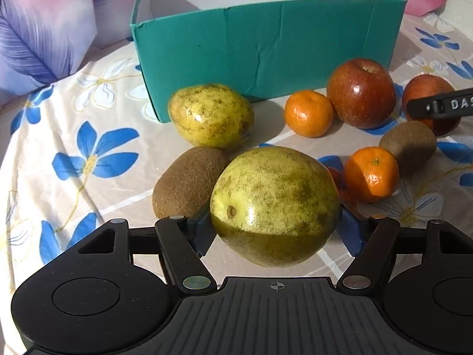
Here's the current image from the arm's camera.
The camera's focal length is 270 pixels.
Q: Cropping away the half of the image without the part of the flowered cloth seen at 79,153, which half would be kept, left or right?
A: left
Q: After turning this image 90 degrees to the right, is the flowered cloth seen at 79,153 in the bottom or top half?
A: top
